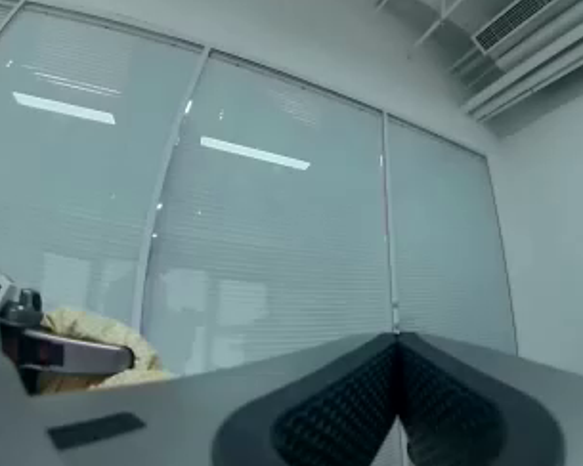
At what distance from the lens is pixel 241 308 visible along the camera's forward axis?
1.205 metres

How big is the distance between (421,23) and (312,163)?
1950 millimetres

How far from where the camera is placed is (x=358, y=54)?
1.777 meters

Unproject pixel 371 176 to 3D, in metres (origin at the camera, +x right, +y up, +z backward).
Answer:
(0.436, 0.316, -1.557)

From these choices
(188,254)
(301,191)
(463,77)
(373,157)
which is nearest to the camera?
(188,254)

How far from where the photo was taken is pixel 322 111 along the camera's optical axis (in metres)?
1.566

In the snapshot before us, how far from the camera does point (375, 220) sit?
1489 millimetres

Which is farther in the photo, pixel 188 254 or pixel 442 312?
pixel 442 312

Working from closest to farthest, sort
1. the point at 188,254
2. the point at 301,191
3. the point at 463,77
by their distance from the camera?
the point at 188,254 < the point at 301,191 < the point at 463,77

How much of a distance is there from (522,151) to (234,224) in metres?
2.311

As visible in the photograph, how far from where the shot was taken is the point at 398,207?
1.557 metres

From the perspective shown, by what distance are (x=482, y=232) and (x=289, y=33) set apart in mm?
1898

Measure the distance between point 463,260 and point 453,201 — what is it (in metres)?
0.419

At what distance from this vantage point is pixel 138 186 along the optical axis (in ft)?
3.905

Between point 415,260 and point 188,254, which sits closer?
point 188,254

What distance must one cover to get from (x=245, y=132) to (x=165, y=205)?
494mm

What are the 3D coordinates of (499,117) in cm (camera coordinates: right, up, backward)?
(193.5, 113.0, -212.4)

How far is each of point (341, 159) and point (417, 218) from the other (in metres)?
0.572

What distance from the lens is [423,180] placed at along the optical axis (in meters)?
1.671

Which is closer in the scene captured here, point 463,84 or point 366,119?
point 366,119

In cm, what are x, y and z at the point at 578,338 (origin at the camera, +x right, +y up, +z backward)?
(177.7, -79.9, -122.6)

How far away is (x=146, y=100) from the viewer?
4.206 feet

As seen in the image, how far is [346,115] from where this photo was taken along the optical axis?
161.6cm
